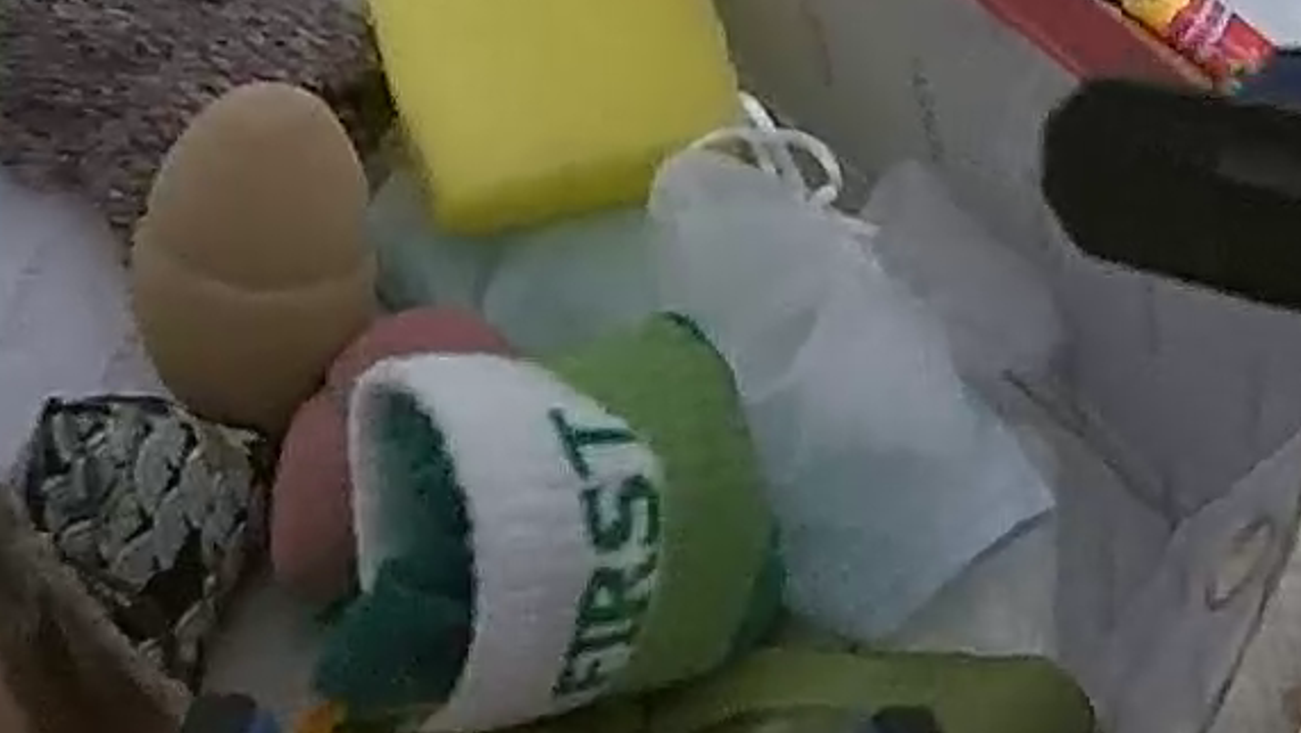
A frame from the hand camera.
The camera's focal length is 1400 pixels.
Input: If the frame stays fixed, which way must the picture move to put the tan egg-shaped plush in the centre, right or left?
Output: right
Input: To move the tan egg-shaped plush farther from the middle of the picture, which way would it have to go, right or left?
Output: left
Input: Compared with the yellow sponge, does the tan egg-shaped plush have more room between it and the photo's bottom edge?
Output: no
